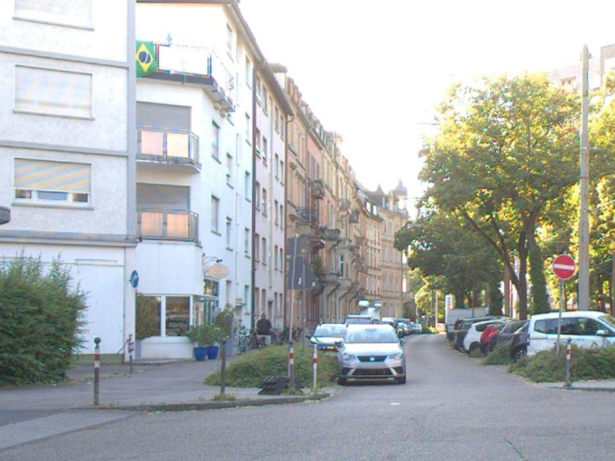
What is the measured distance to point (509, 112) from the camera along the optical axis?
50.4 meters

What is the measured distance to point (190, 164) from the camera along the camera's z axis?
48.3 m

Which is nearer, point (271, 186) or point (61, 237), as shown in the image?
point (61, 237)

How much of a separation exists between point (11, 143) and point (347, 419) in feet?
86.3

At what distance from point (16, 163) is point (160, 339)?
27.8 feet

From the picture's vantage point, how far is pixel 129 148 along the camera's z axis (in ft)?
141

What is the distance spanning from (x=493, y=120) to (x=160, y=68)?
1377cm

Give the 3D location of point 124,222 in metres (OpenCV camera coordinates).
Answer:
(-6.25, -0.24, 42.75)

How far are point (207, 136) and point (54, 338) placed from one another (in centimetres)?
2299

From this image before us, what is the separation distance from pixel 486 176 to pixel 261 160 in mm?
17799

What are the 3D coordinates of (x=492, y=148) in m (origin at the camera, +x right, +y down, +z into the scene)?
(8.49, -3.61, 55.45)

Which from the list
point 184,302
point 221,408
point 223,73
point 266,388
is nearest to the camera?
point 221,408

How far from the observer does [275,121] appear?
77504 millimetres

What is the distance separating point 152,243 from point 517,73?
55.1 ft

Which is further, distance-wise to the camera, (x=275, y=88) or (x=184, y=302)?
(x=275, y=88)

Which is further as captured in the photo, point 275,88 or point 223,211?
point 275,88

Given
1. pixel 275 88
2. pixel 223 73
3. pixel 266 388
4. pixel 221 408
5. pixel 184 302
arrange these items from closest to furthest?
pixel 221 408 < pixel 266 388 < pixel 184 302 < pixel 223 73 < pixel 275 88

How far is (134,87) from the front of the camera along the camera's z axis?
4320cm

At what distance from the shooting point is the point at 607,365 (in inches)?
1110

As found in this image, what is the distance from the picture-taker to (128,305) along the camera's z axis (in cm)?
4255

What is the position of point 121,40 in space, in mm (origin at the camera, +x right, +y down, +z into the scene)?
(-6375, -6215, 43177)

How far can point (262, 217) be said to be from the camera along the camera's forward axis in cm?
6923

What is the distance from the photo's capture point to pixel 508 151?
4946 centimetres
